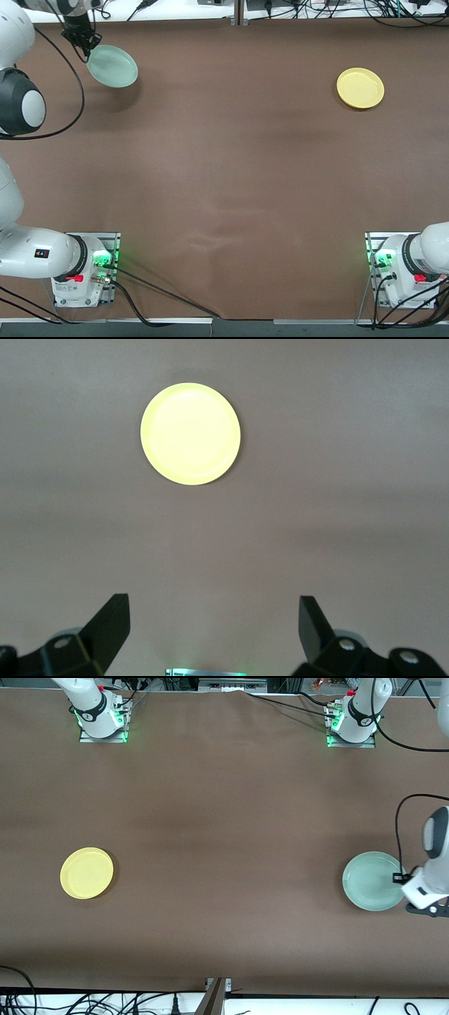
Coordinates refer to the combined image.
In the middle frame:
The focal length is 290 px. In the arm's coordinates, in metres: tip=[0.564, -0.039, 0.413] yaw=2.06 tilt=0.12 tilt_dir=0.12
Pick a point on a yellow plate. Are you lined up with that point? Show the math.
Yellow plate: pixel (191, 435)
Spot straight below the gripper: (237, 480)
Error right in the picture ≈ -0.087 m
Error up in the picture ≈ 0.088 m
Picture right, in the arm's axes = (cos(yaw), sin(yaw)) = (cos(2.06), sin(2.06)) = (-0.470, 0.883)
Picture up, in the arm's axes = (-sin(yaw), cos(yaw)) = (-0.883, -0.470)
Move = error right × picture right + error up × picture up = -0.087 × (-0.470, 0.883) + 0.088 × (-0.883, -0.470) = (-0.037, -0.118) m
New position = tip + move = (0.564, -0.039) + (-0.037, -0.118) = (0.527, -0.157) m
Length of the move = √((-0.037)² + (-0.118)²) = 0.124 m
Lined up (within 0.02 m)? 0.124 ≥ 0.02, so no
